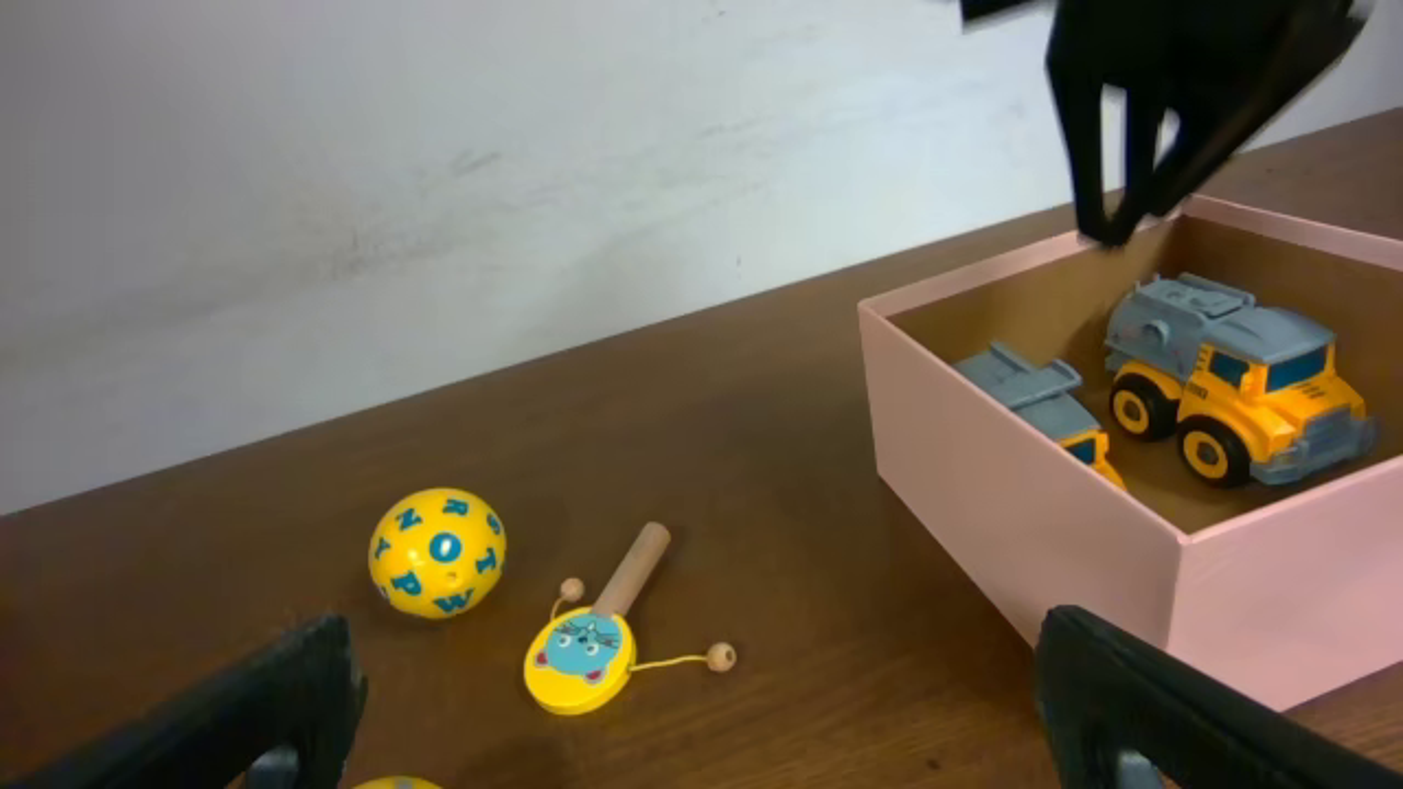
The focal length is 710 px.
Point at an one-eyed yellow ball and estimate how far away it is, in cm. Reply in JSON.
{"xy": [441, 535], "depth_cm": 33.1}
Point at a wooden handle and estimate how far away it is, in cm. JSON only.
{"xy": [641, 559], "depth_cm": 35.0}
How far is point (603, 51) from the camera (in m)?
0.527
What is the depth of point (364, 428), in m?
0.577
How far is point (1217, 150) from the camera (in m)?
0.224
